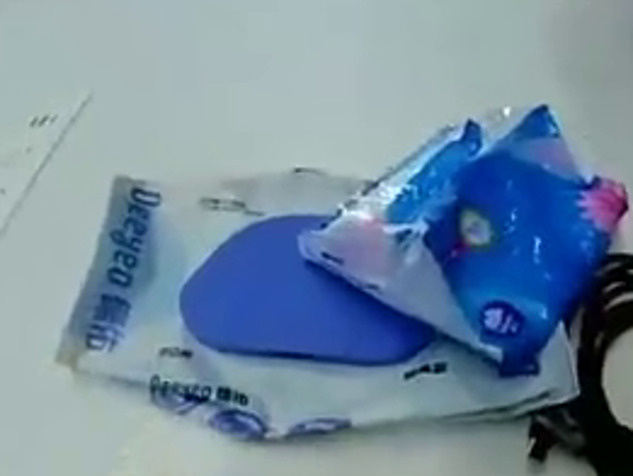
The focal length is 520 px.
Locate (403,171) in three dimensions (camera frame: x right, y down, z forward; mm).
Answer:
(43, -34, 253)

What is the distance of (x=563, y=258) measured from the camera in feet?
0.651

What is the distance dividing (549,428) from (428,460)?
0.161 feet

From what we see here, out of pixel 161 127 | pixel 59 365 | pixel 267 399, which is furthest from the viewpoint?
pixel 161 127

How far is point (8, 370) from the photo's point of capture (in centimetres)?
22.0

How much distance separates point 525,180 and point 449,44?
0.603 ft

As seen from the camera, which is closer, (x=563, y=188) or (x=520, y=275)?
(x=520, y=275)

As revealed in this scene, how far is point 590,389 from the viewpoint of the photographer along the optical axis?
176mm

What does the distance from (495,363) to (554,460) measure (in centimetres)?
4.8

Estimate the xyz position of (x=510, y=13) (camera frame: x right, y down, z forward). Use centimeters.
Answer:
(17.3, -20.7, 40.4)

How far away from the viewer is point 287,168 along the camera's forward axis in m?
0.287

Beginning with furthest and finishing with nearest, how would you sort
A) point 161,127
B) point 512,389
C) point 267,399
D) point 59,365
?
point 161,127
point 59,365
point 267,399
point 512,389

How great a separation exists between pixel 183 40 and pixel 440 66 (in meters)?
0.211

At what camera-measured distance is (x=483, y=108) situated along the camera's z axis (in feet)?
1.023

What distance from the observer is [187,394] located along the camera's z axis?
19.6 centimetres

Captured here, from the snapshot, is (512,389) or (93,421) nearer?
(512,389)

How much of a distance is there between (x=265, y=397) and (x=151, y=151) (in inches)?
7.36

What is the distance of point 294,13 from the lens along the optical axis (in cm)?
41.7

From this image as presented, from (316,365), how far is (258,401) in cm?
2.8

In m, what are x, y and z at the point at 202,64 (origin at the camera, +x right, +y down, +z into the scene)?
(-0.083, -0.137, 0.376)

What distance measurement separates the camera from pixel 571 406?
172mm

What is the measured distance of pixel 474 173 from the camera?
218 millimetres

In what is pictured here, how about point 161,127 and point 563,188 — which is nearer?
point 563,188
